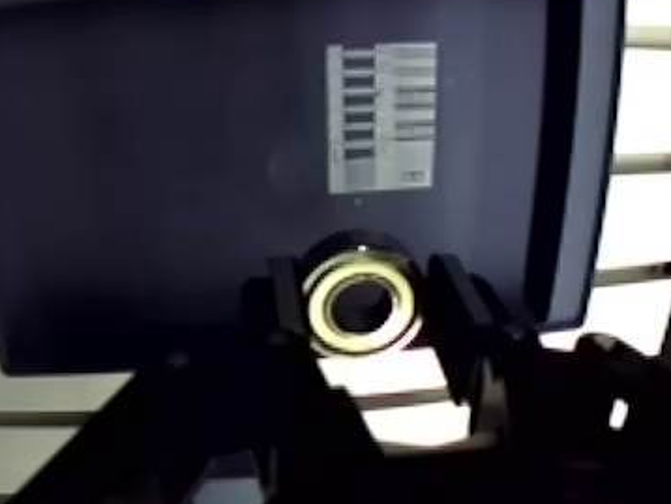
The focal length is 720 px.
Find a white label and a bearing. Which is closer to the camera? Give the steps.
White label: pixel (385, 118), depth: about 22.9 cm
Bearing: pixel (362, 306), depth: about 18.4 cm
Depths: 18.4 < 22.9
Answer: bearing
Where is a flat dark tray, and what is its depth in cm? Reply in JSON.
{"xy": [143, 173], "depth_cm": 23.4}
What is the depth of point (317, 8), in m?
0.214
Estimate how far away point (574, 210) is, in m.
0.223
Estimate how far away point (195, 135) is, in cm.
23.0
